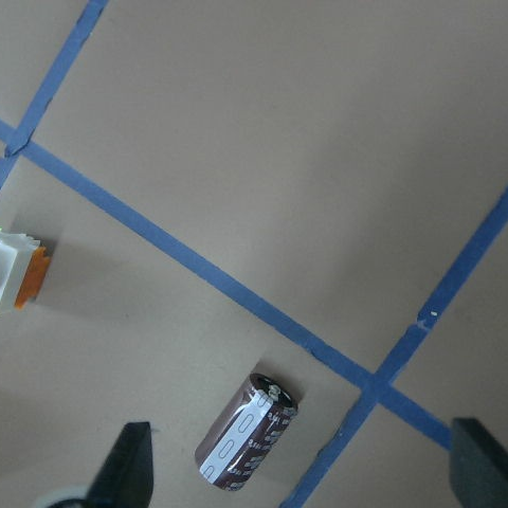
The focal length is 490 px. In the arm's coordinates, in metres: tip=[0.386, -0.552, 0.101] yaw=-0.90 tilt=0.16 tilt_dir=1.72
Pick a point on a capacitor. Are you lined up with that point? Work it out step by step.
Capacitor: pixel (261, 407)
Spot straight below the gripper: (309, 358)
Offset right in the picture ≈ -0.021 m
Offset up in the picture ≈ -0.017 m
Picture right, in the arm's axes = (cos(yaw), sin(yaw)) = (cos(-0.90), sin(-0.90)) = (0.622, -0.783)
Picture up, in the arm's axes = (-sin(yaw), cos(yaw)) = (0.783, 0.622)
Move = offset right × picture right + offset up × picture up = -0.021 × (0.622, -0.783) + (-0.017) × (0.783, 0.622) = (-0.026, 0.006) m
Goal = tip + move = (0.386, -0.552) + (-0.026, 0.006) = (0.360, -0.546) m
Distance to move = √((-0.026)² + 0.006²) = 0.027 m
Lined up (within 0.02 m)? 0.027 ≥ 0.02, so no
